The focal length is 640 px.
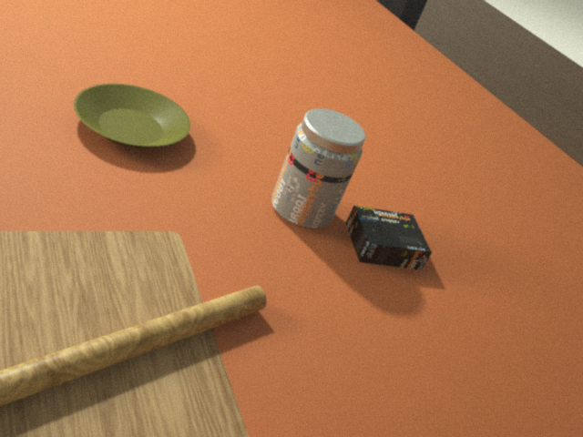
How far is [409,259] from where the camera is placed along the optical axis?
769 mm

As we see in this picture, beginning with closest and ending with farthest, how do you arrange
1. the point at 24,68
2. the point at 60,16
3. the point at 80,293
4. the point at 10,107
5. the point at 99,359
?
the point at 99,359
the point at 80,293
the point at 10,107
the point at 24,68
the point at 60,16

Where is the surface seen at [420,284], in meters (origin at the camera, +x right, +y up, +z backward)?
(0.153, -0.079, -0.763)

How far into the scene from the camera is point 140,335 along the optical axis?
54.3cm

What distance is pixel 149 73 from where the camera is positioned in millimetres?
958

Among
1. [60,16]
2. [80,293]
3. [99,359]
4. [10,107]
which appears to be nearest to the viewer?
[99,359]

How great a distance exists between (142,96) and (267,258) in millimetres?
312

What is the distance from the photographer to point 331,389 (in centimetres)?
59.5

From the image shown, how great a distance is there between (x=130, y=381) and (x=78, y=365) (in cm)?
4.8

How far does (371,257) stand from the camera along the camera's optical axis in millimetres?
756

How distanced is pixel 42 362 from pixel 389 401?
31.2 cm

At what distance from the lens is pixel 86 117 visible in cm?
78.5

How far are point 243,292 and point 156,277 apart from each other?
3.55 inches

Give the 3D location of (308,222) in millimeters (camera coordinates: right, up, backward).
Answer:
(20, -5, -766)

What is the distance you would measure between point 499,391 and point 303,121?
1.172 ft

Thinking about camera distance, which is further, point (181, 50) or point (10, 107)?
point (181, 50)

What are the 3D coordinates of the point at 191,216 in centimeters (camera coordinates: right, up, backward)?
(-11.3, 0.3, -72.8)

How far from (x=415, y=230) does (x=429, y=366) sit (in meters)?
0.19

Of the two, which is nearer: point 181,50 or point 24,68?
point 24,68

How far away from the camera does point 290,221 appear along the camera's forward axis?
2.529 feet

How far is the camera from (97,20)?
1.04 meters

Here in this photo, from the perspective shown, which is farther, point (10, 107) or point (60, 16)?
point (60, 16)

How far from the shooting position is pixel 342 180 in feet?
2.42
